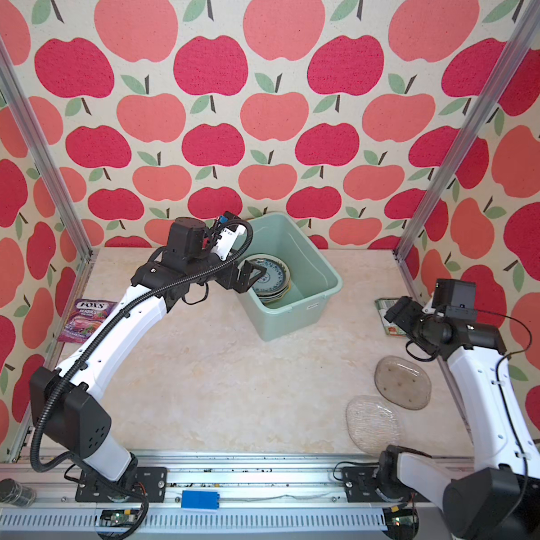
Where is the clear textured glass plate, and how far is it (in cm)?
(357, 416), 85.4 cm
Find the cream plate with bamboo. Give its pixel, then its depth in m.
(282, 294), 1.073 m
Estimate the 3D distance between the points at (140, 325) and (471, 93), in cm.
101.4
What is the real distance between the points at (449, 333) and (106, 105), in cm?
94.6
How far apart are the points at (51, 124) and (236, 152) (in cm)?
51.9
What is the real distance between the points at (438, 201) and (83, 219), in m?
1.198
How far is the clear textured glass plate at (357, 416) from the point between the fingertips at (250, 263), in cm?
49.4
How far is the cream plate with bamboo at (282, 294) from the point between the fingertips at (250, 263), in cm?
35.7
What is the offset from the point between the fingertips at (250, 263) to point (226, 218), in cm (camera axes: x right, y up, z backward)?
-5.6, 8.0, 10.8
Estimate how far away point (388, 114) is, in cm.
90.8
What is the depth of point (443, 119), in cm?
90.5
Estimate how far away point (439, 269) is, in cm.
102.5
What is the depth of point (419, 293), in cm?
116.4
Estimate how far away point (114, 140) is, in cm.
95.6
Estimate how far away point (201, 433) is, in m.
0.829
